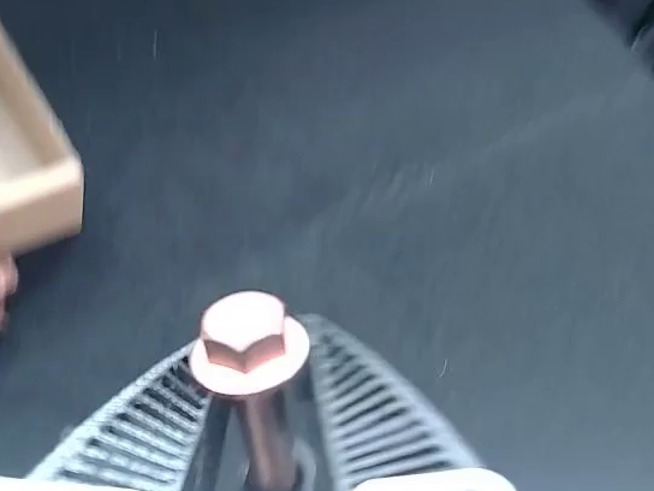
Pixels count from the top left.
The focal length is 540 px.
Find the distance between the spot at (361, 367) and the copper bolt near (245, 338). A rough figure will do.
2 centimetres
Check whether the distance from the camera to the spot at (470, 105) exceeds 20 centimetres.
yes
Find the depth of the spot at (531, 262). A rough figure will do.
31 centimetres
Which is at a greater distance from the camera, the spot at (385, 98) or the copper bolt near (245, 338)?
the spot at (385, 98)
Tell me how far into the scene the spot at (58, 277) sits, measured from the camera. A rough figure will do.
23 centimetres
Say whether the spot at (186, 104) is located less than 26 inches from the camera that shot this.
yes
